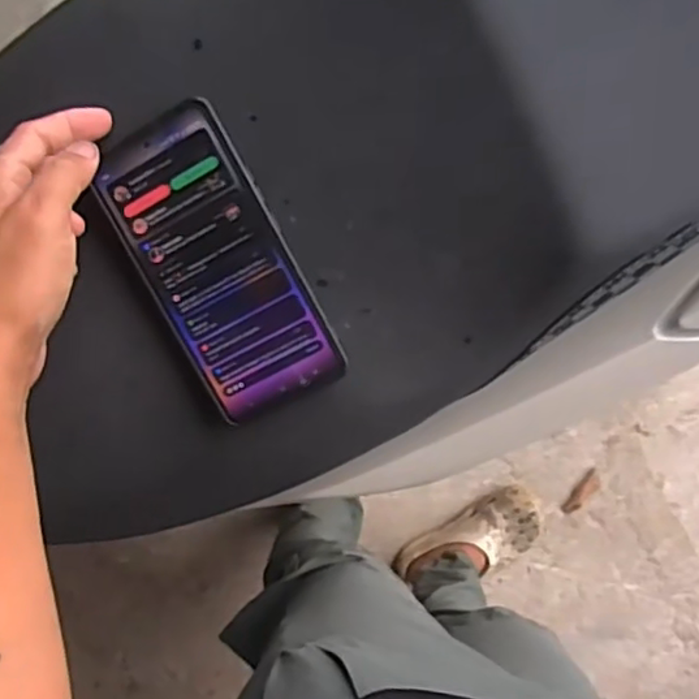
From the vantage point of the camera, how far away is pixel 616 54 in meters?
0.35

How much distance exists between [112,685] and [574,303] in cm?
106.6

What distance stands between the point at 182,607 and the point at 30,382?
38.09 inches

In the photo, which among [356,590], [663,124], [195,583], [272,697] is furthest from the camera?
[195,583]

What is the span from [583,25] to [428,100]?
0.07 m

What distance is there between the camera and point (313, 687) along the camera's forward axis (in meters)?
0.46

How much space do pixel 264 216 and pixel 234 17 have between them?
0.329ft

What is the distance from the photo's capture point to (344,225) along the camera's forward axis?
1.273ft

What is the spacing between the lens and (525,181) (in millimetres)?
364

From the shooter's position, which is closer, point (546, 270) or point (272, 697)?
point (546, 270)

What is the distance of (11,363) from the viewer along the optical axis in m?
0.31

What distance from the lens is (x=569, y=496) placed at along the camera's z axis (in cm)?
125.9

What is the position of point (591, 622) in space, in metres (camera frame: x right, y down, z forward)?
(0.396, 0.453, 1.281)

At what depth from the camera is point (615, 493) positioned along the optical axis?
1.27 m

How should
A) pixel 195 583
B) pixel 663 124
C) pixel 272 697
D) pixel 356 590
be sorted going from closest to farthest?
pixel 663 124, pixel 272 697, pixel 356 590, pixel 195 583

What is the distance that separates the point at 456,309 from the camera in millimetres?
396

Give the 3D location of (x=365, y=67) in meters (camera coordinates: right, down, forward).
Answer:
(0.007, -0.137, 0.367)

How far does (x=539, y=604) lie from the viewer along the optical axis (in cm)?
126.1

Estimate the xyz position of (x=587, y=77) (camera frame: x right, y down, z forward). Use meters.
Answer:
(0.106, -0.122, 0.351)

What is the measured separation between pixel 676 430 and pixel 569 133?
1047 millimetres

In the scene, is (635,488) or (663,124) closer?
(663,124)

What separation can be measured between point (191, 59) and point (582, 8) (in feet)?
0.61

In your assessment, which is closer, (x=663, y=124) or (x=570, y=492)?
(x=663, y=124)
